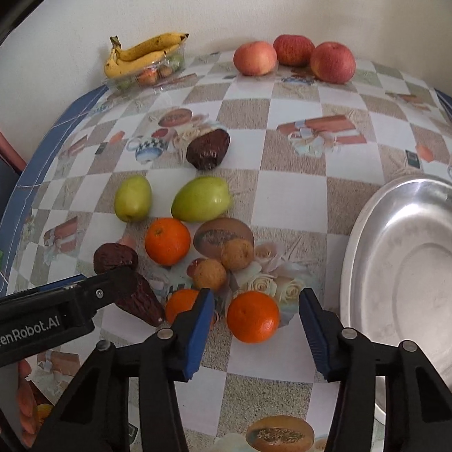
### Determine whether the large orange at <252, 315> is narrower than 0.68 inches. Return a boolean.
false

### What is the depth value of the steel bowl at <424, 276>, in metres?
0.146 metres

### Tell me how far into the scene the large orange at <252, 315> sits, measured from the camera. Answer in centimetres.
12.5 centimetres

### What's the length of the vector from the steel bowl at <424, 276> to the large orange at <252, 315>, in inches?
6.2 inches

